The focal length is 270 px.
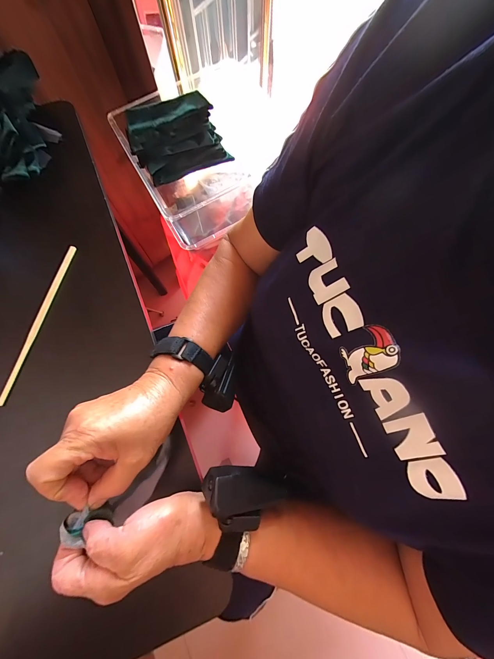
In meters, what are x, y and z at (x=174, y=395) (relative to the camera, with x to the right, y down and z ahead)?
(-0.071, 0.064, 0.259)

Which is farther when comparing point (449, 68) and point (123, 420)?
point (123, 420)

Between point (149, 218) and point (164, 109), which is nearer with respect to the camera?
point (164, 109)

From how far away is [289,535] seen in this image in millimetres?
232

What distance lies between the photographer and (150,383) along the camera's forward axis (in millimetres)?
256

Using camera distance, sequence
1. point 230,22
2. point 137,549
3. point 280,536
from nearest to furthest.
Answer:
point 137,549
point 280,536
point 230,22

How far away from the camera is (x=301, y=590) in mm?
222

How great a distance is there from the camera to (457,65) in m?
0.122

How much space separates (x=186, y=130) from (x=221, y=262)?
458 millimetres

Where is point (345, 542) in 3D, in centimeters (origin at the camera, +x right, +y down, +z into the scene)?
(8.8, 19.1, 23.8)

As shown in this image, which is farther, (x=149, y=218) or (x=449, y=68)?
(x=149, y=218)

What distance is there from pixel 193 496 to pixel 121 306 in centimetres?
43.4

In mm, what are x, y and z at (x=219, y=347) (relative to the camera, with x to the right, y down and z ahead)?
(-32, 20, 305)

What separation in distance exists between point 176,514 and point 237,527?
0.052 meters

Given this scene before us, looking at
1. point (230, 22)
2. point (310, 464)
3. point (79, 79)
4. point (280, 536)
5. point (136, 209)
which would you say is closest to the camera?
point (280, 536)

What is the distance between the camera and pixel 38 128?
1.419 ft

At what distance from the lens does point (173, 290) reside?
1.197m

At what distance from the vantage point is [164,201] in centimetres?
68.9

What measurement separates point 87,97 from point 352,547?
2.877 ft

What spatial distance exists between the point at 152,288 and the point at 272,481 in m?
1.035

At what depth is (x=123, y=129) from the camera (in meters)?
0.542

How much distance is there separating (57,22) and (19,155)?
27.9 cm

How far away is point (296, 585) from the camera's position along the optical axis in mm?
221
